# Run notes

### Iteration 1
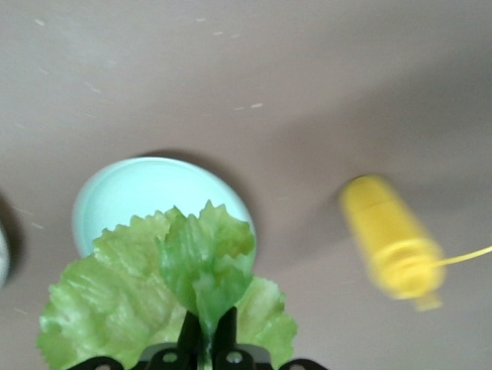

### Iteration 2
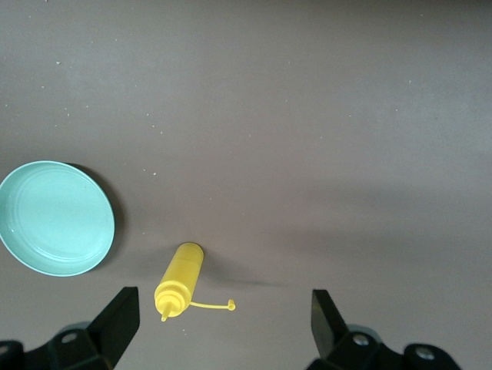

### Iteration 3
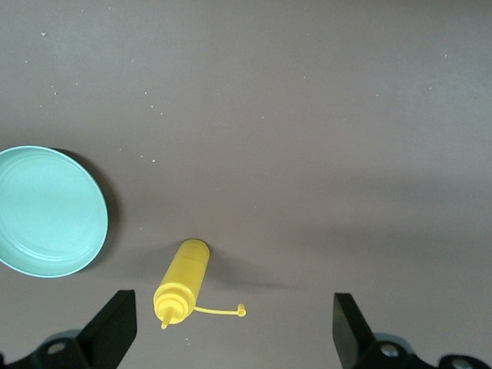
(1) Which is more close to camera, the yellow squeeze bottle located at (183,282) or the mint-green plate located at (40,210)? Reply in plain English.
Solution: Looking at the yellow squeeze bottle located at (183,282) and the mint-green plate located at (40,210), what sits nearer the lens is the yellow squeeze bottle.
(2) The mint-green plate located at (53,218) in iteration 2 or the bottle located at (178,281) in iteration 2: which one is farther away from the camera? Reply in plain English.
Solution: Depth comparison of the mint-green plate located at (53,218) in iteration 2 and the bottle located at (178,281) in iteration 2: the farther is the mint-green plate.
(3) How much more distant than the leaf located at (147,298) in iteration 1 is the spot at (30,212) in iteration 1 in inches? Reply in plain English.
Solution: The difference in camera distance, the spot at (30,212) in iteration 1 minus the leaf located at (147,298) in iteration 1, is 11.6 inches.
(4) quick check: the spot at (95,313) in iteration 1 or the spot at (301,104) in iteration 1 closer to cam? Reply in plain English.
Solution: From the camera's viewpoint, the closer of the spot at (95,313) in iteration 1 and the spot at (301,104) in iteration 1 is the spot at (95,313) in iteration 1.
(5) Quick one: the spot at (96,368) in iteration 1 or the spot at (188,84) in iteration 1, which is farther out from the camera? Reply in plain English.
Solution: Of the spot at (188,84) in iteration 1 and the spot at (96,368) in iteration 1, the camera is farther from the spot at (188,84) in iteration 1.
